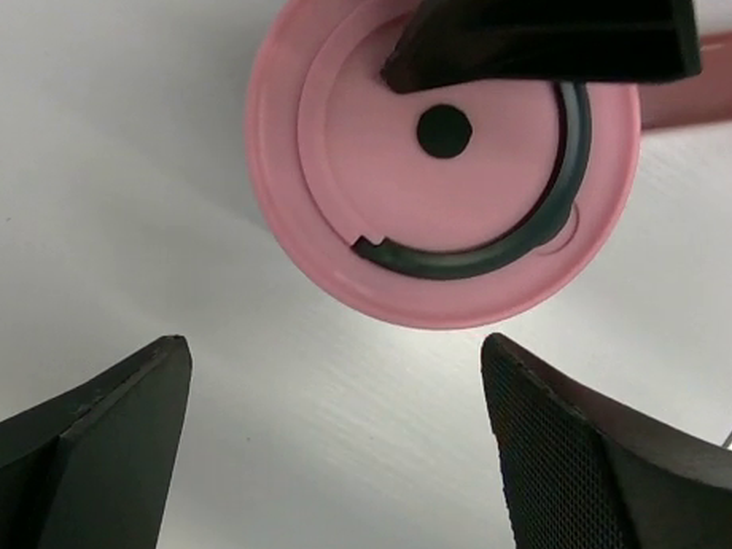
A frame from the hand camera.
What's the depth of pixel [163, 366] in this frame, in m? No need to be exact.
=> 0.13
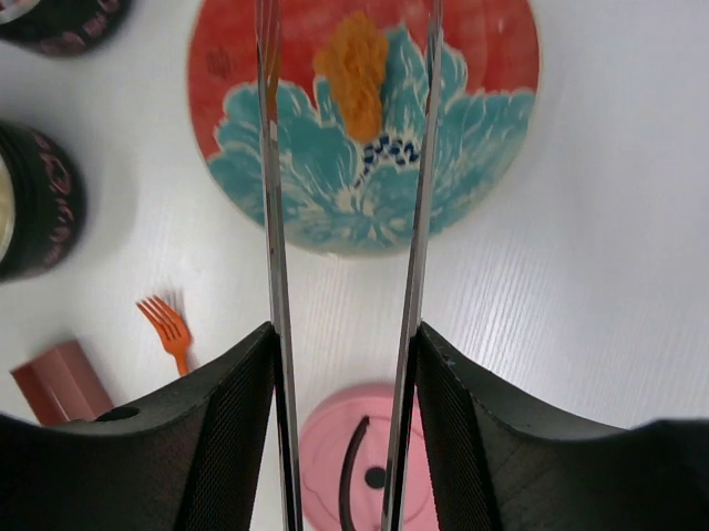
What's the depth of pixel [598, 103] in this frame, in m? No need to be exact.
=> 0.27
